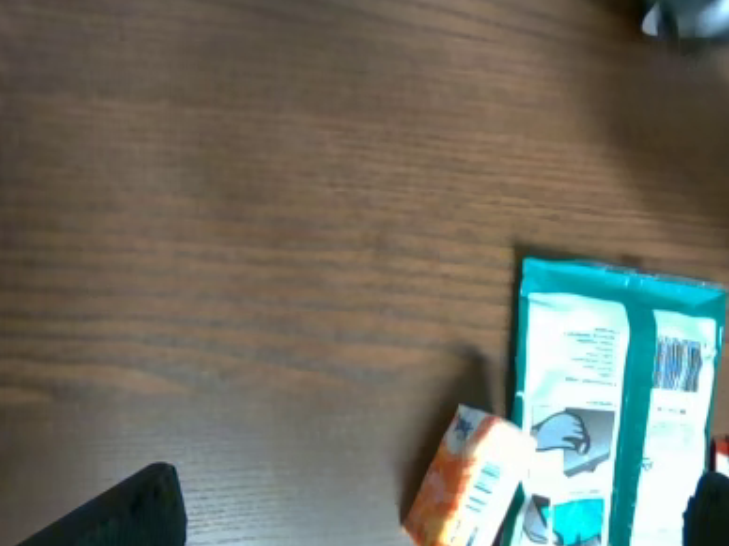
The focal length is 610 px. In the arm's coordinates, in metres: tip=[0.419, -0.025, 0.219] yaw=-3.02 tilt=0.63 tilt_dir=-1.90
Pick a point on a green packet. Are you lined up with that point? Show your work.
Green packet: pixel (620, 327)
Spot straight below the gripper: (305, 397)
Gap right in the image ≈ 0.169 m
Gap up in the image ≈ 0.039 m
Image right, in the arm's axes = (cos(yaw), sin(yaw)) = (cos(-3.02), sin(-3.02)) = (-0.993, -0.121)
Image up, in the arm's axes = (-sin(yaw), cos(yaw)) = (0.121, -0.993)
Move = gap right × image right + gap up × image up = 0.169 × (-0.993, -0.121) + 0.039 × (0.121, -0.993) = (-0.163, -0.059) m
New position = tip + move = (0.419, -0.025) + (-0.163, -0.059) = (0.256, -0.084) m
Length of the move = √((-0.163)² + (-0.059)²) = 0.173 m
Lined up (within 0.02 m)? 0.173 ≥ 0.02, so no
